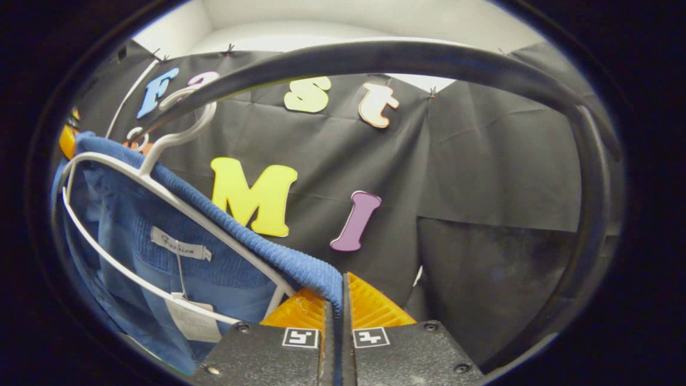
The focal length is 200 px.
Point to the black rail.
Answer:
(408, 69)

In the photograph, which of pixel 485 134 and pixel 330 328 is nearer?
pixel 330 328

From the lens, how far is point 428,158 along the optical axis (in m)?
0.83

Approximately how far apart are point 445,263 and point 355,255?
362 millimetres

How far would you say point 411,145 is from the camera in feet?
2.75

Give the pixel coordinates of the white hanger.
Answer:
[149, 183]

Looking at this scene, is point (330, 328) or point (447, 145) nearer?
point (330, 328)

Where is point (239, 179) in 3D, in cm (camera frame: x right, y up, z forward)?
(-39.7, 6.2, 66.3)

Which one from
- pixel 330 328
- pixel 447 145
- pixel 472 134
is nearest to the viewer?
pixel 330 328

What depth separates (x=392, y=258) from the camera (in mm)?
762

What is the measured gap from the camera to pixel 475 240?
0.49 meters

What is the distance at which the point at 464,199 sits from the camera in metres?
0.58

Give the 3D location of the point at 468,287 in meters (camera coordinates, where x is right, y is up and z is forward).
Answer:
(0.399, -0.329, 0.441)

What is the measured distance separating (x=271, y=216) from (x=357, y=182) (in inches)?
14.55

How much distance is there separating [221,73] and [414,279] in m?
1.39

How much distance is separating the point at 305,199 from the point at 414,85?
37.07 inches

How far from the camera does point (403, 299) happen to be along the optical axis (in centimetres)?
73.5

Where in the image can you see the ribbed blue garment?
[249,240]

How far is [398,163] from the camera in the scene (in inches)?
32.00

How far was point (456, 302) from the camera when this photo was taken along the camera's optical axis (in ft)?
1.50
